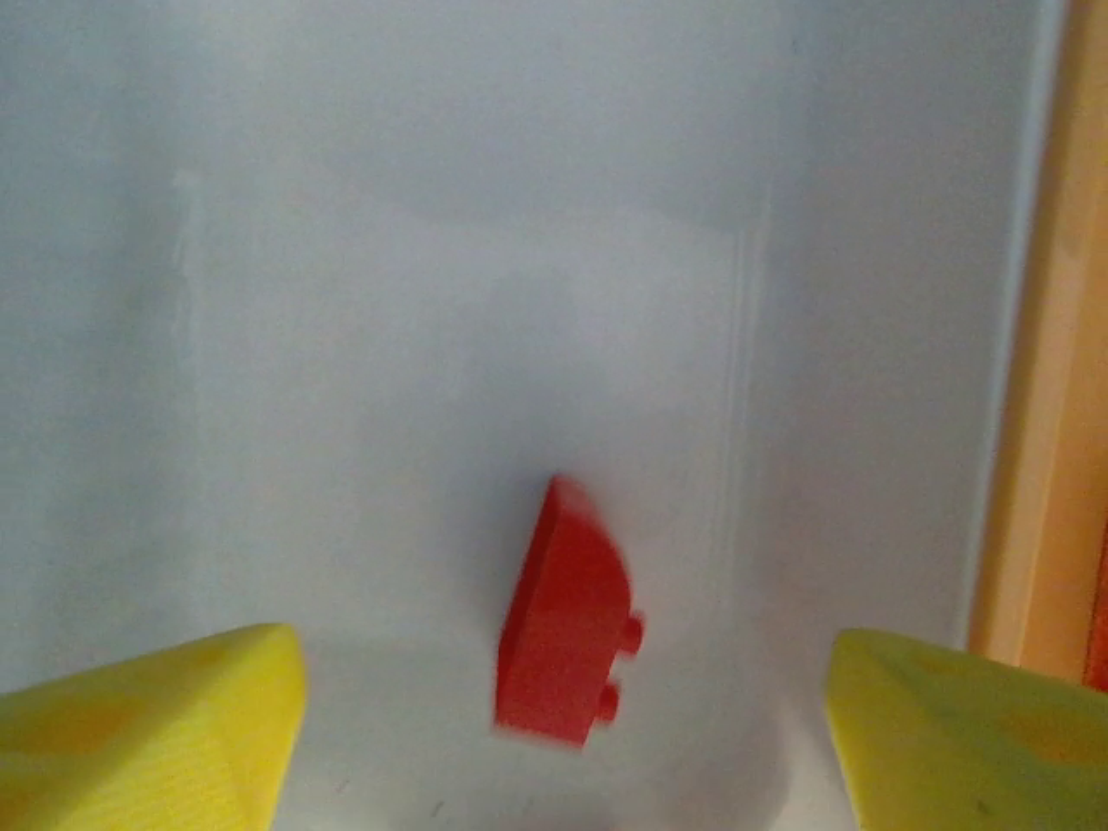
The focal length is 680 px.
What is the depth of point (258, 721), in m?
0.08
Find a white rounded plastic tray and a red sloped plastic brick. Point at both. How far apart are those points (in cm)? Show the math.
White rounded plastic tray: pixel (433, 258), depth ≈ 15.0 cm
Red sloped plastic brick: pixel (568, 618), depth ≈ 13.2 cm
Difference across the image ≈ 8.0 cm
Depth difference = 15.0 − 13.2 = 1.8 cm
Total distance = √(difference across the image² + depth difference²) = √(8.0² + 1.8²) = 8.2 cm
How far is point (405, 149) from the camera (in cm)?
14.6
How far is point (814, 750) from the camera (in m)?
0.17
